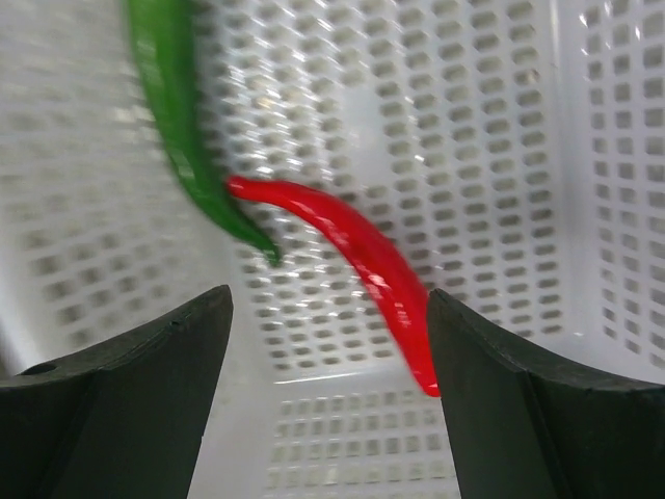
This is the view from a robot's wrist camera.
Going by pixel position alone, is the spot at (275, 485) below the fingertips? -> yes
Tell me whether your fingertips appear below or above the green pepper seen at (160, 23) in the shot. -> below
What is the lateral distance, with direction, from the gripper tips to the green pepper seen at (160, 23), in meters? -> 0.073 meters to the left
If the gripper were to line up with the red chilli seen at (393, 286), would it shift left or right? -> right
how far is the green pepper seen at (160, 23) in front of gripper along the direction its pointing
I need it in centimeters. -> 10.3 centimeters
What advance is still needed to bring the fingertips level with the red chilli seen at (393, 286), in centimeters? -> 3.2 centimeters
